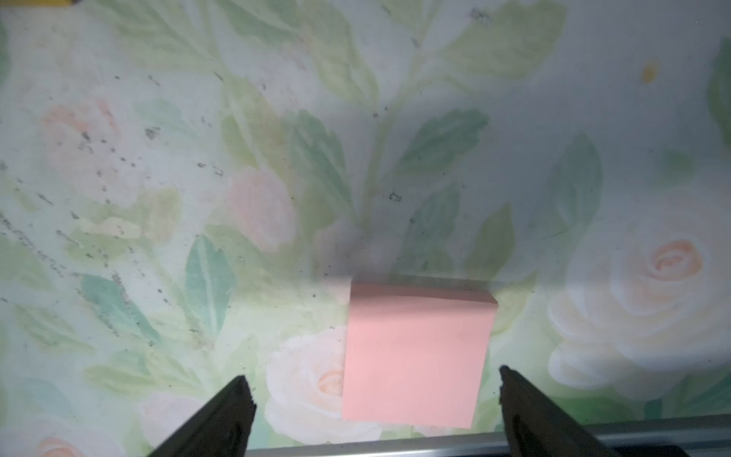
Determine if the end effector, advanced 1 in along its pointing direction, would still be short of the pink sticky note. Yes or no?
=> Yes.
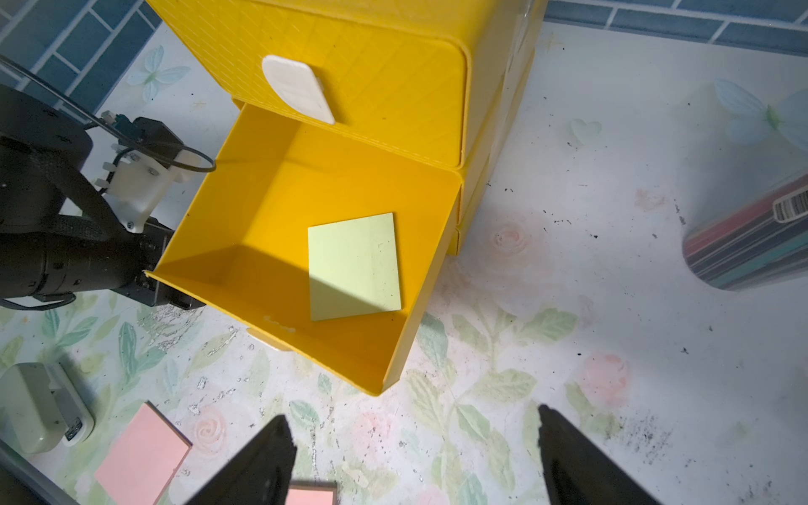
Determine if the end effector, advanced 4 in along its pointing direction, would still be short of the pale green sticky note seen at (352,248). Yes or no?
=> Yes.
